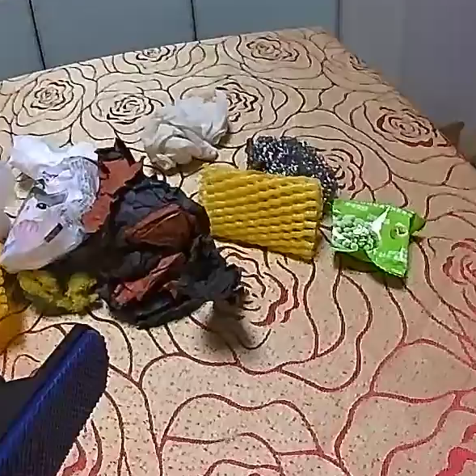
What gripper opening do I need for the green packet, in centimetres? 4.9 centimeters
